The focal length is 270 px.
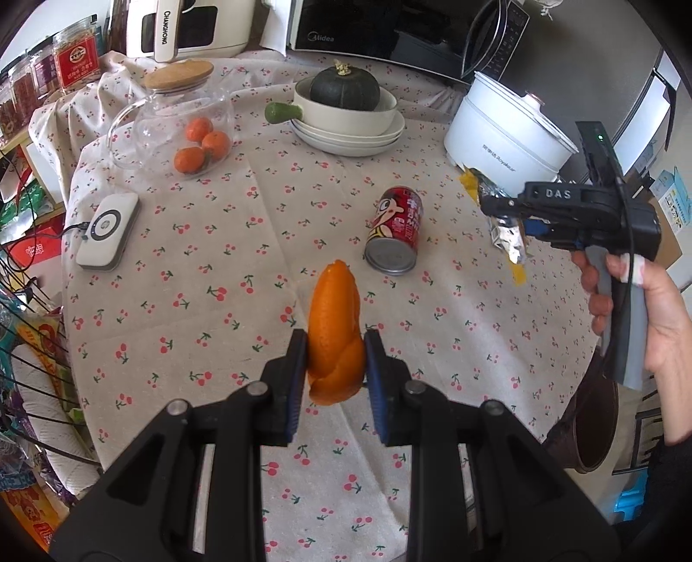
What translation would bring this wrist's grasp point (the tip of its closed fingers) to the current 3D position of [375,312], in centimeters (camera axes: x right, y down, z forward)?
(3.7, 0.3, 11.0)

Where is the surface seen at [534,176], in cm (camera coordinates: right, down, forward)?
(32.5, -15.5, 32.2)

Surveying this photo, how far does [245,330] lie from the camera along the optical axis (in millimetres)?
205

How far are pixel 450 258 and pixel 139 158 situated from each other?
417 mm

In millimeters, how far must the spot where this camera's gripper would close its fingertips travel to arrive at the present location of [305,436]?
101

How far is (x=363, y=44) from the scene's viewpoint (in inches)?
11.70

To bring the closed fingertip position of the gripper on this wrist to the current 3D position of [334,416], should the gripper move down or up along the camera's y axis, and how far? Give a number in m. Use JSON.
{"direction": "down", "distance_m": 0.077}

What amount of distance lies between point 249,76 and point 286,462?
0.490 meters

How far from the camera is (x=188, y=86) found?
0.644 ft

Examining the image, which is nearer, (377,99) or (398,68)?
(377,99)

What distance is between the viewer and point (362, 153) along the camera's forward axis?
1.103 ft

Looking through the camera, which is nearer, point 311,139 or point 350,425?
point 350,425

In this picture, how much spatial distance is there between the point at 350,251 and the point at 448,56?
44.4cm

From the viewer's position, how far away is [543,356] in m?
0.240

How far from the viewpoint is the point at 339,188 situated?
316mm

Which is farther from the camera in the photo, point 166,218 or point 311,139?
point 311,139

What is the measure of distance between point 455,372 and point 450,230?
17.7 cm

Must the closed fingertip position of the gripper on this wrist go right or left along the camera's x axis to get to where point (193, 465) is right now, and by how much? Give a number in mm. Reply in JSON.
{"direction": "left", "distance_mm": 39}

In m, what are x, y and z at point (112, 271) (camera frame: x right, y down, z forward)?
(-0.219, 0.000, 0.194)

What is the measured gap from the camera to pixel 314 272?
24.8 centimetres

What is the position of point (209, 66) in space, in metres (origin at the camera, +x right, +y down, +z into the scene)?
(-0.140, -0.231, 0.207)

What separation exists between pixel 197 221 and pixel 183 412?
22.9 centimetres

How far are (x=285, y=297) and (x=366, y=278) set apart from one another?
0.264 feet

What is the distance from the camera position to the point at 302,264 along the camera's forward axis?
0.249m

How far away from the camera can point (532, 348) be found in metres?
0.244

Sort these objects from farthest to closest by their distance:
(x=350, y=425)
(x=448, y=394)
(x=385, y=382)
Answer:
(x=448, y=394), (x=350, y=425), (x=385, y=382)

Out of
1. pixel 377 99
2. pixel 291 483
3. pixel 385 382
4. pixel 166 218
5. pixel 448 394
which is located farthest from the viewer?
pixel 377 99
